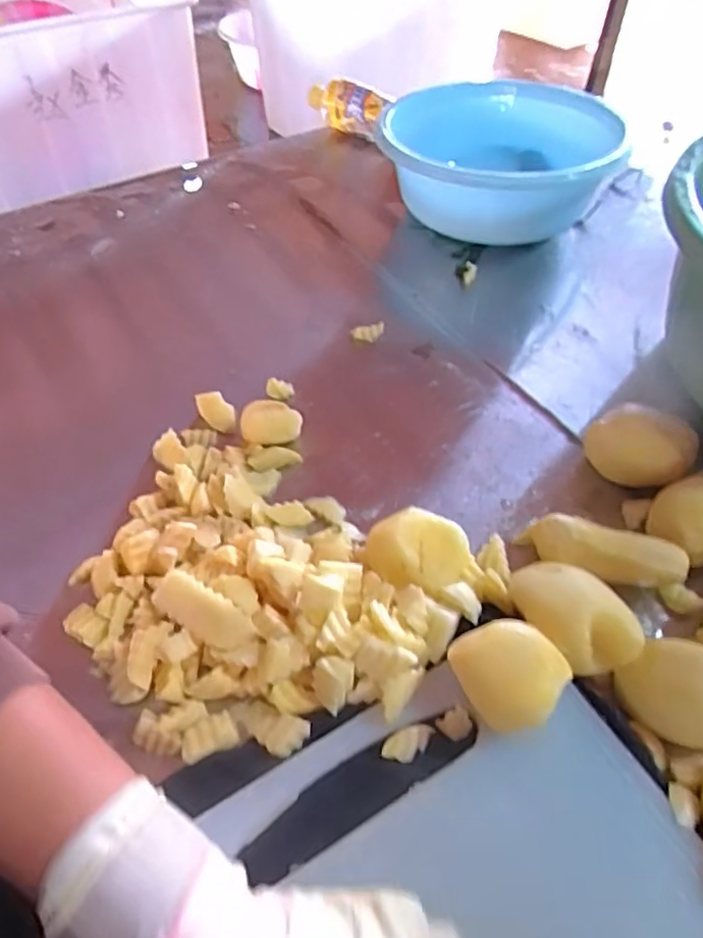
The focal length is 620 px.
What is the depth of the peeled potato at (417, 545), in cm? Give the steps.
Endpoints: (362, 554), (472, 554)
Real size ≈ 7.4 cm
Size in the image = 472 - 362 = 110 px
Distance = focal length × real size / size in the image = 620 × 7.4 / 110 = 41.7 cm
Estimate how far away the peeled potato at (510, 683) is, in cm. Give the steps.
Endpoints: (489, 622), (539, 726)
Real size ≈ 6.5 cm
Size in the image = √((539 - 489)² + (726 - 622)²) = 115 px
Distance = focal length × real size / size in the image = 620 × 6.5 / 115 = 35.0 cm
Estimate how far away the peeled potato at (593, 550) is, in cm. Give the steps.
Endpoints: (523, 533), (687, 576)
Real size ≈ 11.5 cm
Size in the image = √((687 - 523)² + (576 - 533)²) = 170 px
Distance = focal length × real size / size in the image = 620 × 11.5 / 170 = 41.9 cm
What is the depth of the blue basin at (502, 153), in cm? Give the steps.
Endpoints: (379, 148), (631, 148)
Real size ≈ 28.5 cm
Size in the image = 631 - 379 = 252 px
Distance = focal length × real size / size in the image = 620 × 28.5 / 252 = 70.1 cm
